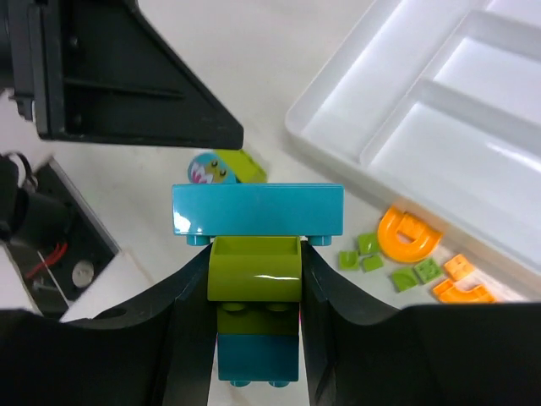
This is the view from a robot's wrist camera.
Q1. What's the camera depth reading for the white tray at (421,110)?
A1. 0.312 m.

Q2. Measure the width of the lime square brick at (404,278) from the image.
A2. 0.018 m.

Q3. distance camera the lime green brick at (373,262)
A3. 0.283 m.

Q4. In this picture, how far from the camera is the lime square brick at (404,278)?
A4. 0.270 m.

